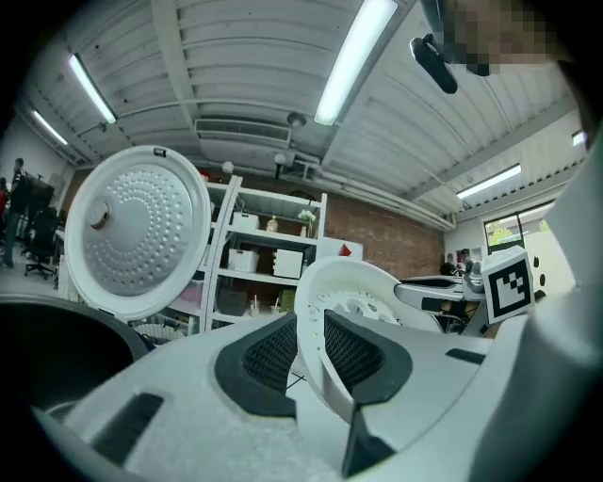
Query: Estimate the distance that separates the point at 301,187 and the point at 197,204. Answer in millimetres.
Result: 2196 mm
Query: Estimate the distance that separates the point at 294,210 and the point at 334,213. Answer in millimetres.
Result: 845 mm
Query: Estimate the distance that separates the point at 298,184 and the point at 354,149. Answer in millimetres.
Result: 1019 mm
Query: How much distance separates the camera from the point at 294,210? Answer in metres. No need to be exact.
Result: 1.70 m
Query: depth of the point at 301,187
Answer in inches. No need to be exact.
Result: 87 in
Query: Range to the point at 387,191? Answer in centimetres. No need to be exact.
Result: 262 cm
